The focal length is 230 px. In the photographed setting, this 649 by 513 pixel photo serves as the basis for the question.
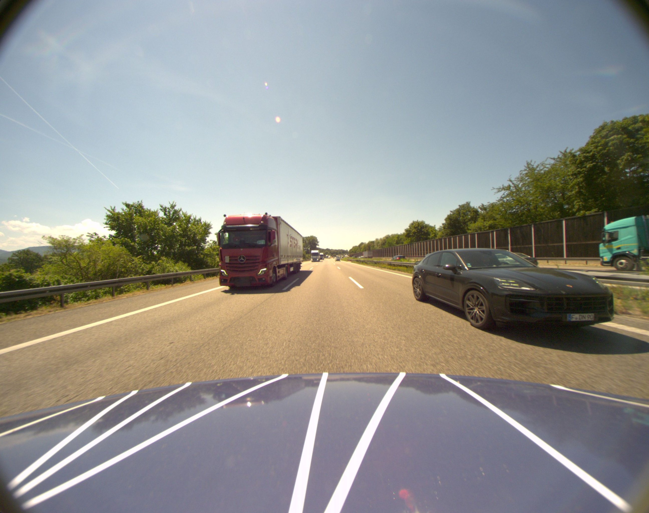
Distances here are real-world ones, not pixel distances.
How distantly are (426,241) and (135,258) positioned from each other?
62.3 metres

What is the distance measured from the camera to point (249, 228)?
11.0 m

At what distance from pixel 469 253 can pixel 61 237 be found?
5265cm

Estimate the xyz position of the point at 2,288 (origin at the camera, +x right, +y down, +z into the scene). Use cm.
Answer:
(-1309, 119, 923)

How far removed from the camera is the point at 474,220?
151 ft

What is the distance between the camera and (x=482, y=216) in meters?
45.9

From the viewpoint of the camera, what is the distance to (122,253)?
15454 millimetres

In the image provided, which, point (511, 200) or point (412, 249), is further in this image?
point (412, 249)

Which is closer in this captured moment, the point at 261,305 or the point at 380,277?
the point at 261,305

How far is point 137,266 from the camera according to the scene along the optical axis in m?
19.0

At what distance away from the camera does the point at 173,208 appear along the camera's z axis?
77.6 feet

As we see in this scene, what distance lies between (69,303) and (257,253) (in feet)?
27.2

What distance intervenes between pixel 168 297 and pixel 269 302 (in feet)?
18.0

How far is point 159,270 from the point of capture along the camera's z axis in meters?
18.3

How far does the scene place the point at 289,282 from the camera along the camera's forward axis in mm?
14872

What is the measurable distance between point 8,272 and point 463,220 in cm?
5714

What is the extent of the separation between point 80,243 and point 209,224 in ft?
43.5

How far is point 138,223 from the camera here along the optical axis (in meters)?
20.3

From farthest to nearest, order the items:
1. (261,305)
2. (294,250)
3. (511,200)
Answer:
(511,200), (294,250), (261,305)

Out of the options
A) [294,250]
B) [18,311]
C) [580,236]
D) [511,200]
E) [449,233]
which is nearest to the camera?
[18,311]

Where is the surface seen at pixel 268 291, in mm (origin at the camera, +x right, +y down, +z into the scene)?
(-2914, 1616, 11525)

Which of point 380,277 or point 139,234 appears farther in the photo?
point 139,234

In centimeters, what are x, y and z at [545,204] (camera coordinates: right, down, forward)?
(2887, -720, 3000)
